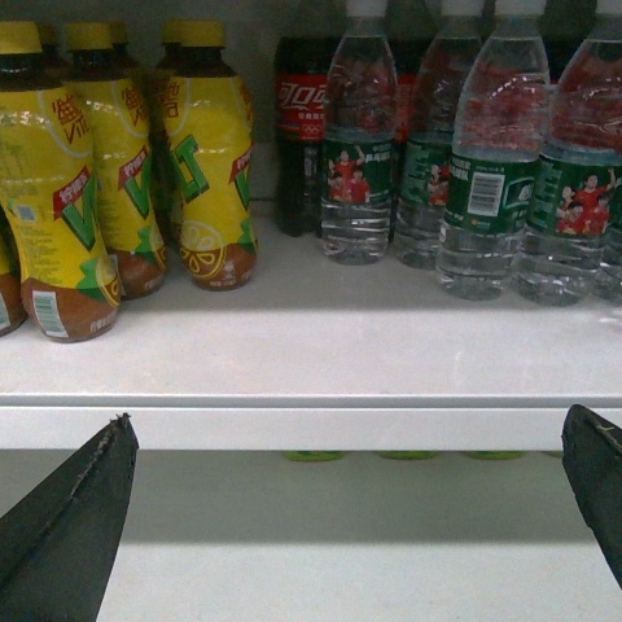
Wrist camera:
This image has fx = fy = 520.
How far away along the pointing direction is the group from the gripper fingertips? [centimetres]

30.8 cm

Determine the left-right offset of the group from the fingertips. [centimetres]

right by 13.8 cm

